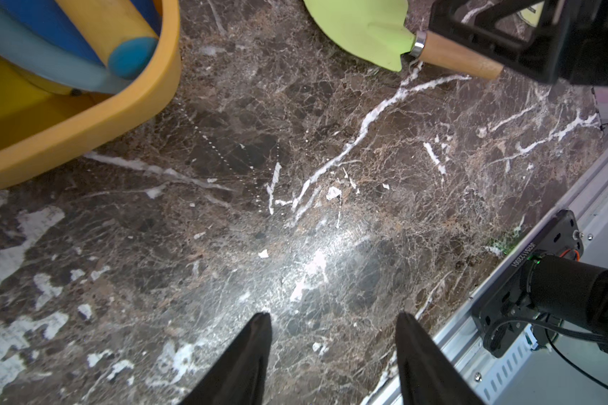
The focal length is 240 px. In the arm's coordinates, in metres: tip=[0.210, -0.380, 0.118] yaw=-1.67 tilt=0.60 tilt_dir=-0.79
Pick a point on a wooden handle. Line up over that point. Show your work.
Wooden handle: pixel (444, 53)
Where the gripper would land: (282, 255)
Offset right in the picture ~ 0.132 m
Offset up in the picture ~ 0.157 m
Picture right, in the arm's axes = (cos(yaw), sin(yaw)) = (cos(-1.67), sin(-1.67)) = (-0.099, -0.995)
Picture up, in the arm's axes = (-sin(yaw), cos(yaw)) = (0.995, -0.099)
Move = offset right * picture right + offset up * picture up = 0.132 * (-0.099, -0.995) + 0.157 * (0.995, -0.099) = (0.143, -0.147) m
New position = tip + move = (0.210, -0.380) + (0.143, -0.147) = (0.353, -0.527) m
Length of the move = sqrt(0.143**2 + (-0.147)**2) = 0.205 m
Lined up to begin with (within 0.02 m)? 0.205 >= 0.02, so no
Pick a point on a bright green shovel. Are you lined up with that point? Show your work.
Bright green shovel: pixel (358, 11)
Where the gripper would land: (282, 255)
Offset right in the picture ~ 0.061 m
Offset up in the picture ~ 0.185 m
Picture right, in the arm's axes = (cos(yaw), sin(yaw)) = (cos(-1.67), sin(-1.67)) = (-0.099, -0.995)
Picture up, in the arm's axes = (-sin(yaw), cos(yaw)) = (0.995, -0.099)
Move = offset right * picture right + offset up * picture up = 0.061 * (-0.099, -0.995) + 0.185 * (0.995, -0.099) = (0.178, -0.079) m
New position = tip + move = (0.210, -0.380) + (0.178, -0.079) = (0.388, -0.459) m
Length of the move = sqrt(0.178**2 + (-0.079)**2) = 0.195 m
Lined up (within 0.02 m)? 0.195 >= 0.02, so no
